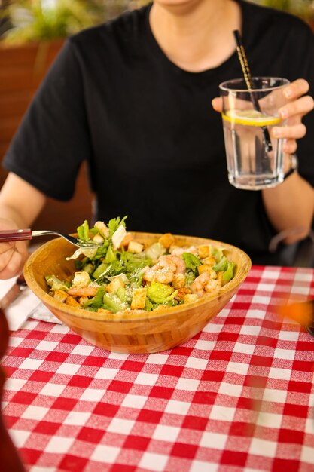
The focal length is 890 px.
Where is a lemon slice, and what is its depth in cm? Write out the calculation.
Position in the image: (250, 118)
Edges: (222, 114), (280, 121)
Size in pixels = sqrt((280 - 222)^2 + (121 - 114)^2) = 58 px
Actual size: about 7.4 cm
Distance = focal length * actual size / size in pixels = 890 * 7.4 / 58 = 113.6 cm
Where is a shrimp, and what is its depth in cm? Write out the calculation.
Position in the image: (158, 274)
Edges: (143, 271), (173, 276)
Size in pixels = sqrt((173 - 143)^2 + (276 - 271)^2) = 30 px
Actual size: about 3.3 cm
Distance = focal length * actual size / size in pixels = 890 * 3.3 / 30 = 97.9 cm
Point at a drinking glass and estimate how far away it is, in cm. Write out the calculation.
Position in the image: (254, 131)
Edges: (252, 78), (255, 188)
Size in pixels = sqrt((255 - 252)^2 + (188 - 78)^2) = 110 px
Actual size: about 14.4 cm
Distance = focal length * actual size / size in pixels = 890 * 14.4 / 110 = 116.5 cm
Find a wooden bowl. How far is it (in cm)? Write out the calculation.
Position in the image: (137, 323)
Edges: (35, 294), (221, 308)
Size in pixels = sqrt((221 - 35)^2 + (308 - 294)^2) = 187 px
Actual size: about 19.2 cm
Distance = focal length * actual size / size in pixels = 890 * 19.2 / 187 = 91.4 cm
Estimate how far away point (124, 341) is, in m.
0.923
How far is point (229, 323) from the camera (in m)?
1.019
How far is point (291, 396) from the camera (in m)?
0.891
